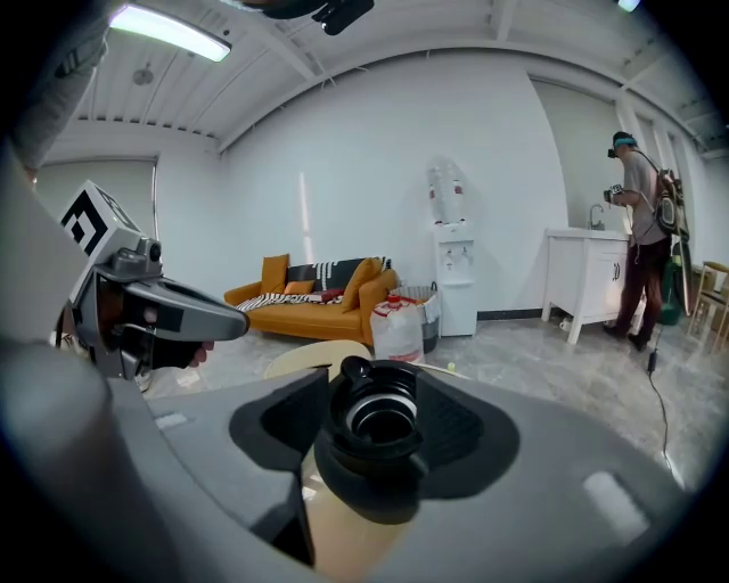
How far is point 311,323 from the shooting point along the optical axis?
3.873ft

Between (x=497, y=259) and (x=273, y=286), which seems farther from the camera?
(x=273, y=286)

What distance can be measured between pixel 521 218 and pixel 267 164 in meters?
2.762

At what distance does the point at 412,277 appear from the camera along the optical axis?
1539mm

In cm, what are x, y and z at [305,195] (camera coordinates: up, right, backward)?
(97.8, -66.9, -165.2)

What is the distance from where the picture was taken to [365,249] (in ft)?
5.298

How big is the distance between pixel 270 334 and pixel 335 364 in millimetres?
1728

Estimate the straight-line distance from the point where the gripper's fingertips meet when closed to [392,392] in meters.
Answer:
0.070

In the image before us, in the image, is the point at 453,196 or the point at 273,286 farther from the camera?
the point at 273,286

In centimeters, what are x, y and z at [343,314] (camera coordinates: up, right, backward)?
(-18.2, -16.3, -110.0)

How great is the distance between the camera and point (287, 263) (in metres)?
1.918

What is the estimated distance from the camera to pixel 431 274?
147.8 cm

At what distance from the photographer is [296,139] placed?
1.500 meters

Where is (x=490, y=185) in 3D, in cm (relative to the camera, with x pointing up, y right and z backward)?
(83.1, 99.2, -111.0)

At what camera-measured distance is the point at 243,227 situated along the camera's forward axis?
2.025 m

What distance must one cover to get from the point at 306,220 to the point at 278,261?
60.7 cm

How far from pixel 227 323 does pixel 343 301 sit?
3.366ft

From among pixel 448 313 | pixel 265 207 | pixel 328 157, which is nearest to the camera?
pixel 448 313

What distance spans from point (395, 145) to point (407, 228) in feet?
2.507

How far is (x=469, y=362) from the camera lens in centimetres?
96.5

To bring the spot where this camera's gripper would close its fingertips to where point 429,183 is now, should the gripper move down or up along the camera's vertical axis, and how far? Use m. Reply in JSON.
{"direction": "up", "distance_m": 0.826}

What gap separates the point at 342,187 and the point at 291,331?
54.79 inches

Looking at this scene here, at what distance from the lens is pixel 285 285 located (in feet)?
6.177

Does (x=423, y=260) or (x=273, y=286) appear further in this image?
(x=273, y=286)

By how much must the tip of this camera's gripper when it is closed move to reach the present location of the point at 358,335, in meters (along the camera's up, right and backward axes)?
(-0.259, -0.059, -0.973)

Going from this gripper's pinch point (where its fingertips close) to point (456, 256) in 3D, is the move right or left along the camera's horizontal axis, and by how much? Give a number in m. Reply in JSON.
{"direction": "right", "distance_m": 0.620}

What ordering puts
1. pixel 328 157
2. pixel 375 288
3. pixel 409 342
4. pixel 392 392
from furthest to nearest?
pixel 328 157 → pixel 375 288 → pixel 409 342 → pixel 392 392
